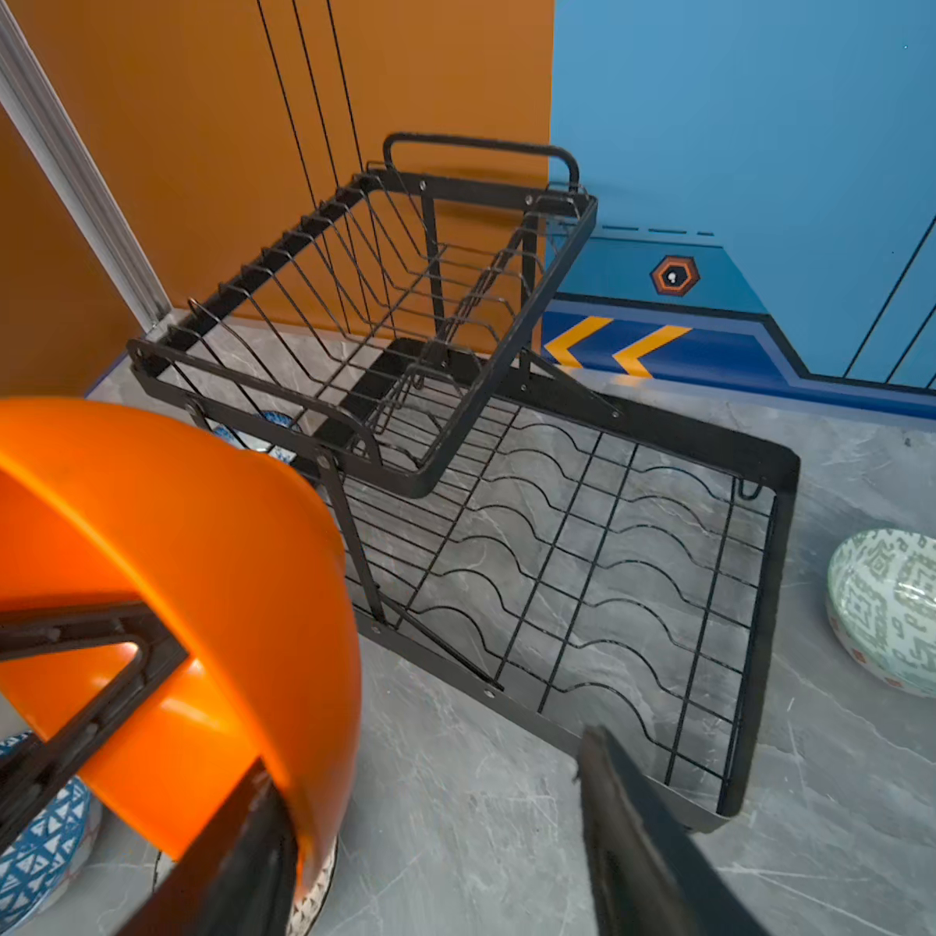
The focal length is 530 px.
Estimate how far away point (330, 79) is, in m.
0.52
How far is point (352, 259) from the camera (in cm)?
63.9
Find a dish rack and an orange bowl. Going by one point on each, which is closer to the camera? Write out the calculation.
Dish rack: at (565, 528), depth ≈ 49.0 cm
Orange bowl: at (34, 473), depth ≈ 7.7 cm
Compare the depths: 7.7 < 49.0
Answer: orange bowl
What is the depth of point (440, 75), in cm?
48.2
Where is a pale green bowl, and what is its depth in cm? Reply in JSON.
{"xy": [929, 622], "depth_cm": 39.9}
